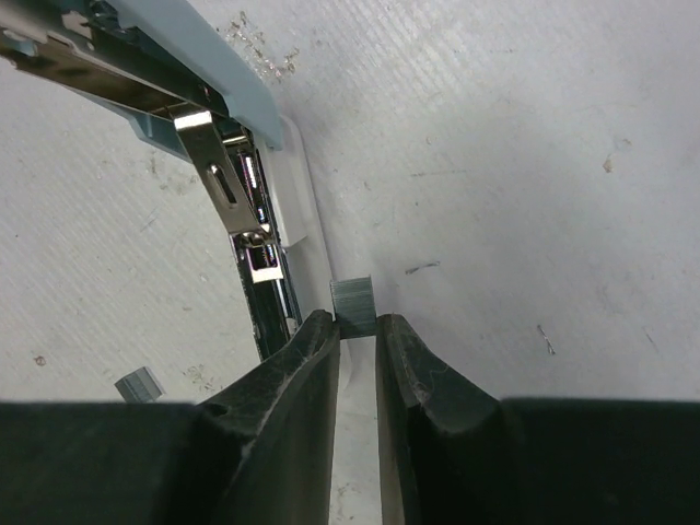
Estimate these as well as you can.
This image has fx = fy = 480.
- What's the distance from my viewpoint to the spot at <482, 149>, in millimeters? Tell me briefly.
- The spot at <482, 149> is at a depth of 156 mm.
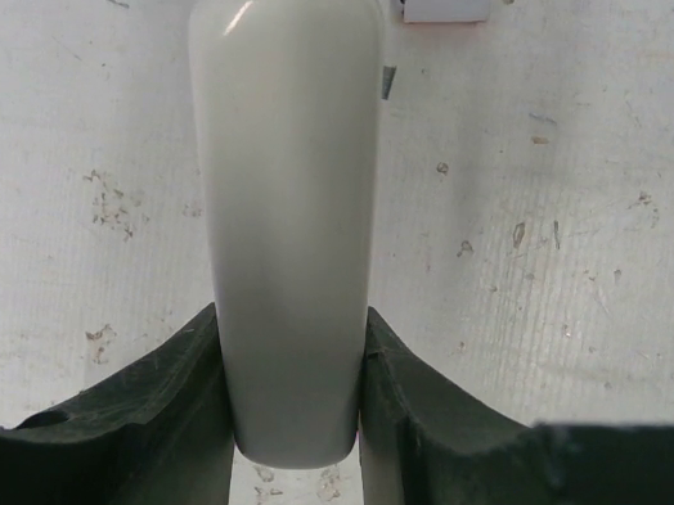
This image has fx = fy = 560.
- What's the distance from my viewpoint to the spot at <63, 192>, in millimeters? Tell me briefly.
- The spot at <63, 192> is at a depth of 271 mm.
